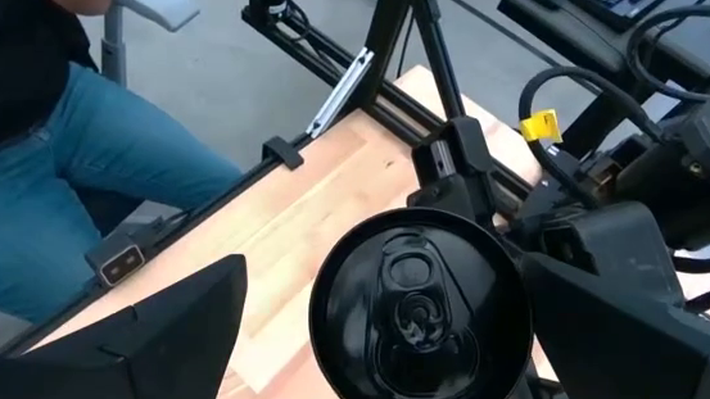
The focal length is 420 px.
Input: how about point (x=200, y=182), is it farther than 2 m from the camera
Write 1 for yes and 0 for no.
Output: 0
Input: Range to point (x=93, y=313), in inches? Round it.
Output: 17 in
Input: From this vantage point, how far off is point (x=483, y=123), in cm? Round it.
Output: 75 cm
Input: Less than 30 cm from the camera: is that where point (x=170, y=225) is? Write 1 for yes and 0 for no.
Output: 0
